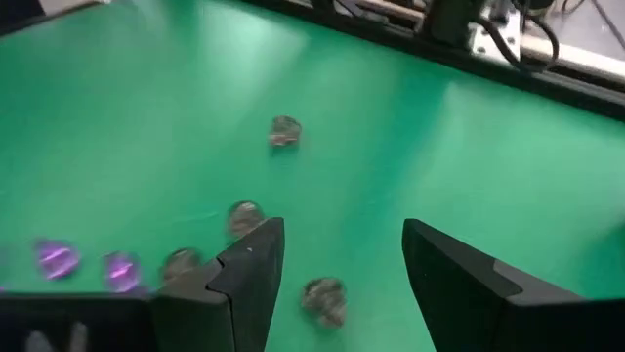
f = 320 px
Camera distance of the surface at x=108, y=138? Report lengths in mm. 225mm
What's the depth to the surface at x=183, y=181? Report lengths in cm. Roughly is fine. 21cm
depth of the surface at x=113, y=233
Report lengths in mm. 177mm
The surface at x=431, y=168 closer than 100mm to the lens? no
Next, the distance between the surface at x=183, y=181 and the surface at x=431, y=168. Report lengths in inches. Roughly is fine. 7in
